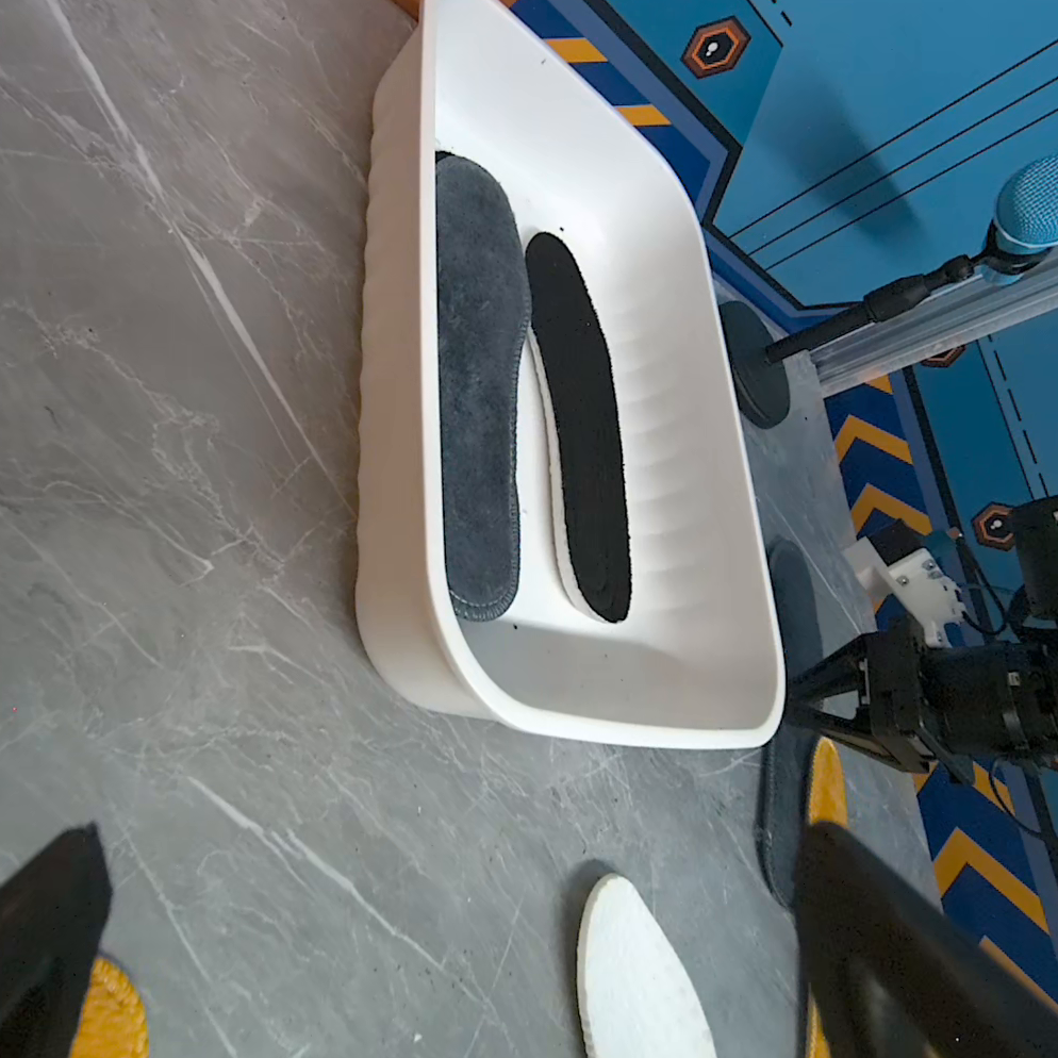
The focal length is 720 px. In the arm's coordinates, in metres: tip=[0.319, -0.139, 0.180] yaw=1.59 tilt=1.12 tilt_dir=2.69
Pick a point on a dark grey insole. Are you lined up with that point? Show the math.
Dark grey insole: at (482, 278)
Going straight down, the gripper lands at: (63, 857)
Gap right in the picture: about 0.145 m
Gap up in the picture: about 0.257 m
Picture right, in the arm's axes = (cos(yaw), sin(yaw)) = (cos(1.59), sin(1.59)) = (-0.019, 1.000)
Picture up, in the arm's axes = (-sin(yaw), cos(yaw)) = (-1.000, -0.019)
Move = gap right * picture right + gap up * picture up = 0.145 * (-0.019, 1.000) + 0.257 * (-1.000, -0.019) = (-0.260, 0.140) m
Target = tip + move = (0.319, -0.139) + (-0.260, 0.140) = (0.059, 0.001) m
Distance to move = sqrt((-0.260)^2 + 0.140^2) = 0.295 m
Lined up (within 0.02 m)? 0.295 >= 0.02, so no
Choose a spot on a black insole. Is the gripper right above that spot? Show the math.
Black insole: at (575, 358)
Going straight down, the gripper lands at: (63, 857)
Gap right in the picture: about 0.227 m
Gap up in the picture: about 0.249 m
Picture right, in the arm's axes = (cos(yaw), sin(yaw)) = (cos(1.59), sin(1.59)) = (-0.019, 1.000)
Picture up, in the arm's axes = (-sin(yaw), cos(yaw)) = (-1.000, -0.019)
Move = gap right * picture right + gap up * picture up = 0.227 * (-0.019, 1.000) + 0.249 * (-1.000, -0.019) = (-0.253, 0.222) m
Target = tip + move = (0.319, -0.139) + (-0.253, 0.222) = (0.066, 0.083) m
Distance to move = sqrt((-0.253)^2 + 0.222^2) = 0.337 m
Lined up (within 0.02 m)? 0.337 >= 0.02, so no
